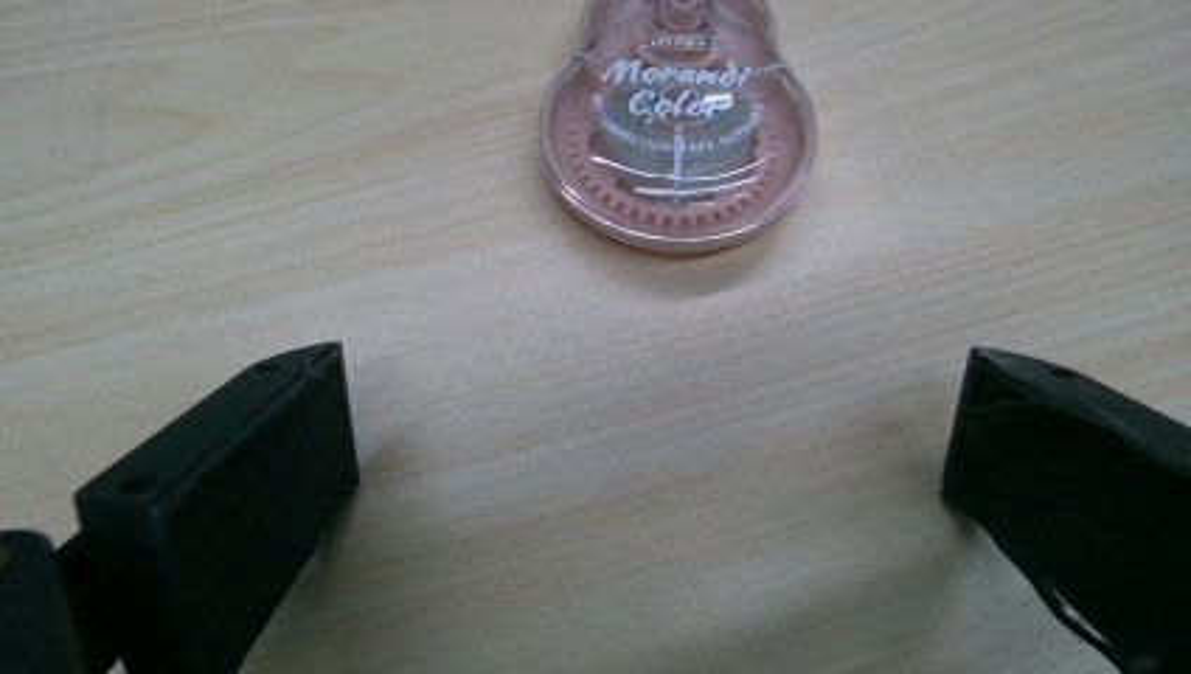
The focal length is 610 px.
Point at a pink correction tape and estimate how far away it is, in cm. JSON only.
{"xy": [675, 110], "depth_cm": 10.9}
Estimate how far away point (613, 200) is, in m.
0.113
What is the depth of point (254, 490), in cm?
6.5
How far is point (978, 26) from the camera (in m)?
0.144
